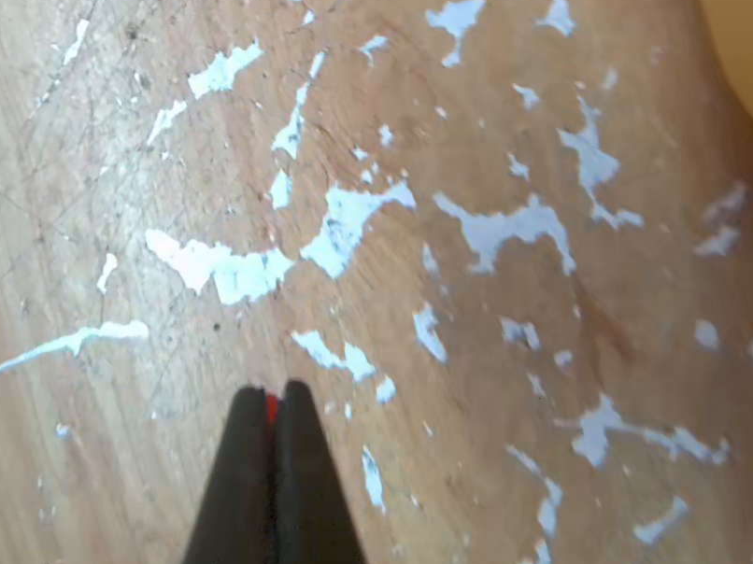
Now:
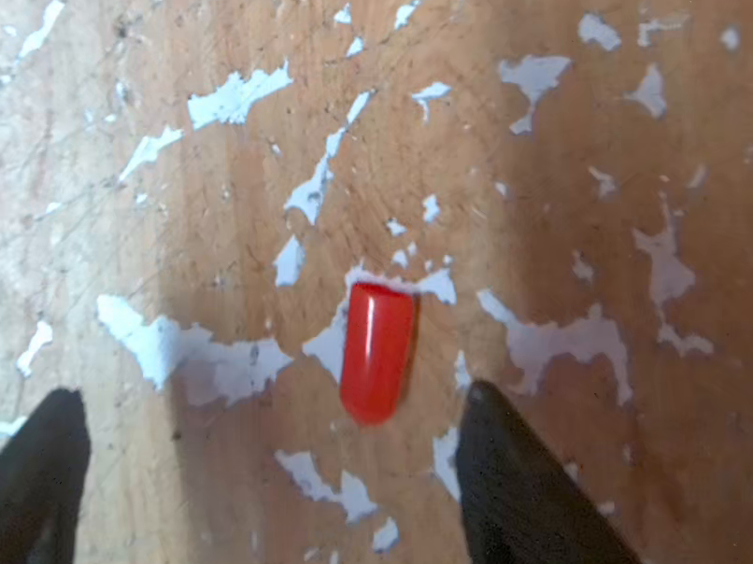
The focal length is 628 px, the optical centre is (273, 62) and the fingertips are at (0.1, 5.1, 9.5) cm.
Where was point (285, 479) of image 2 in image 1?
[301, 352]
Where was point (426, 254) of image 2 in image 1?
[387, 171]
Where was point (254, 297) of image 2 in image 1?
[259, 219]
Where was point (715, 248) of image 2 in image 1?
[632, 137]
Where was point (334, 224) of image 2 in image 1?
[312, 157]
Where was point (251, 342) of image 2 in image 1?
[261, 252]
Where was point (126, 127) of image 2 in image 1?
[146, 105]
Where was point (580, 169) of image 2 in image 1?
[505, 87]
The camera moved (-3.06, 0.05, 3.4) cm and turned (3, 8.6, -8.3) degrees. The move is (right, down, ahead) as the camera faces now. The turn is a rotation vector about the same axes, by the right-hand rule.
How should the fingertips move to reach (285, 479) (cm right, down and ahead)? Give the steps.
Match in image 1: (301, 352)
Lens distortion: small
Without the rotation = (301, 352) rotated by (-3, -8.6, 8.3) degrees = (160, 390)
Disparity in x = 160 - 285 = -125 px
Pixels from centre = 160 - 273 = -113 px
Depth = (focal length * move right - pixels from centre * move ahead) / disparity = (628 * (-3.06) - (-113) * 3.4) / (-125) = (-1921.68 - (-384.2)) / (-125) = -1537.48 / (-125) = 12.3 cm
Right of the camera ≈ 0.2 cm
Down from the camera ≈ 7.6 cm
Offset = (right, down, depth) - fingertips = (0.2, 7.6, 12.3) - (0.1, 5.1, 9.5) = (0.1, 2.5, 2.8) cm
Between the fingers? no
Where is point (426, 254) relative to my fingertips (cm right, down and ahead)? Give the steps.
Match in image 1: (387, 171)
Lens distortion: small
Without the rotation = (387, 171) rotated by (-3, -8.6, 8.3) degrees = (273, 212)
Disparity in x = 273 - 426 = -153 px
Pixels from centre = 273 - 273 = 0 px
Depth = (focal length * move right - pixels from centre * move ahead) / disparity = (628 * (-3.06) - 0 * 3.4) / (-153) = (-1921.68 - 0) / (-153) = -1921.68 / (-153) = 12.6 cm
Right of the camera ≈ 3.1 cm
Down from the camera ≈ 3.6 cm
Offset = (right, down, depth) - fingertips = (3.1, 3.6, 12.6) - (0.1, 5.1, 9.5) = (3.0, -1.5, 3.1) cm
Between the fingers? no
